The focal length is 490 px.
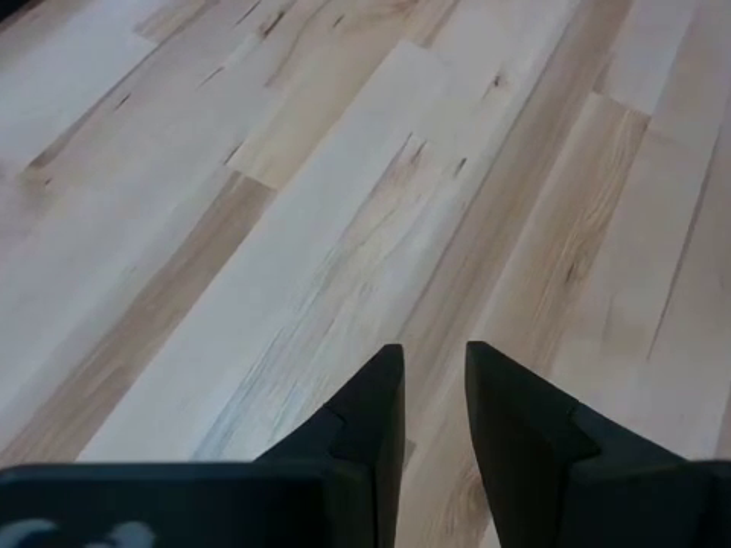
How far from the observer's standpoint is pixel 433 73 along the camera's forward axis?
330 mm

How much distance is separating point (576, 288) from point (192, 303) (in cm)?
20.5

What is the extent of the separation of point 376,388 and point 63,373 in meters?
0.22

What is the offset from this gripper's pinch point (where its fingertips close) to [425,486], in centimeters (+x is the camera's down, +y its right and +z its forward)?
(7.7, 1.2, 11.4)

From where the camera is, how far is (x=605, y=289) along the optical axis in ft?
0.87

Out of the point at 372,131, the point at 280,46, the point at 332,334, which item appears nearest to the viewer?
the point at 332,334

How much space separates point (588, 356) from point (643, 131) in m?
0.17

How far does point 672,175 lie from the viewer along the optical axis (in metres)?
0.30

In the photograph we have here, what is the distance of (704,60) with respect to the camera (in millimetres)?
346

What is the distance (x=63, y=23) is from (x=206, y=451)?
0.30 m

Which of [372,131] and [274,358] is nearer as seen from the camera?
[274,358]

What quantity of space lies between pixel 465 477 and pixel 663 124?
265mm

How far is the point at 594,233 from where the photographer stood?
0.923 feet

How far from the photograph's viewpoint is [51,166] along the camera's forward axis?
28.9 cm

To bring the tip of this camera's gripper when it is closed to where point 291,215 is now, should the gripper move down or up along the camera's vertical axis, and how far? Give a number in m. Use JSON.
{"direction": "up", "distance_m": 0.053}

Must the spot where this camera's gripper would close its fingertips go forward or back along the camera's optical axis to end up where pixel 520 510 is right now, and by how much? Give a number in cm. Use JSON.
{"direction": "back", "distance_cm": 3.7}

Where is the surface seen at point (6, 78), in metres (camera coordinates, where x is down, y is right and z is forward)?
(-0.121, -0.222, 0.314)

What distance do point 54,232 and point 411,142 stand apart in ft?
0.68

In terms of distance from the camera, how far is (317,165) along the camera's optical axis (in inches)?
11.62

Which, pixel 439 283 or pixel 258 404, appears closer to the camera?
pixel 258 404

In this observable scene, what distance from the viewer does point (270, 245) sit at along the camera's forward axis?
10.70 inches

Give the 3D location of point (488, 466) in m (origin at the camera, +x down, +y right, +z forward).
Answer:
(0.034, 0.022, 0.086)

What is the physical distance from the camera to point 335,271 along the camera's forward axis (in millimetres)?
267

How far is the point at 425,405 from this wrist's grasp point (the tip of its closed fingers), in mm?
137

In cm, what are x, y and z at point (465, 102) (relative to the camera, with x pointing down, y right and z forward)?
(-11.2, 6.5, 32.0)

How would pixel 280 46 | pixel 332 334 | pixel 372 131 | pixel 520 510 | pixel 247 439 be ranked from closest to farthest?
1. pixel 520 510
2. pixel 247 439
3. pixel 332 334
4. pixel 372 131
5. pixel 280 46

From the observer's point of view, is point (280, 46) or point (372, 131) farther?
point (280, 46)
